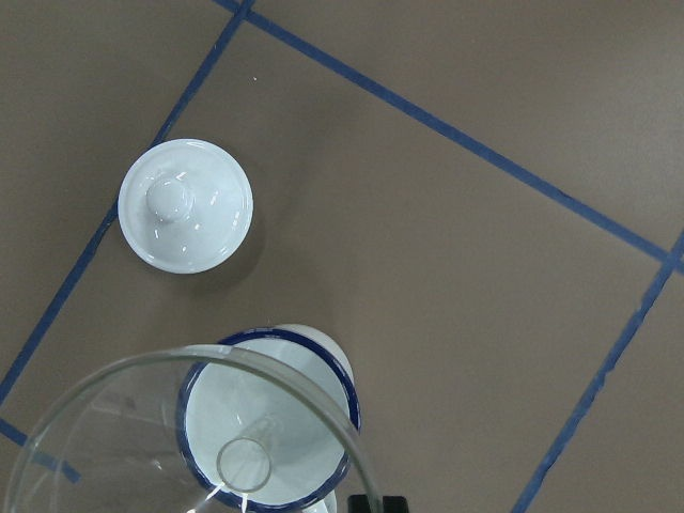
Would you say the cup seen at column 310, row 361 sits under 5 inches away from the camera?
no
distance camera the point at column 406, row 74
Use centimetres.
around 39.8 centimetres
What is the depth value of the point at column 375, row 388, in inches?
around 15.3 inches
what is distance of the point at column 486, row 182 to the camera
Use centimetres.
around 39.1 centimetres
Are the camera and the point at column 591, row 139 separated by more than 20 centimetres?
yes
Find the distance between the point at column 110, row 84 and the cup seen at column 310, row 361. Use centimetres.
around 29.3 centimetres
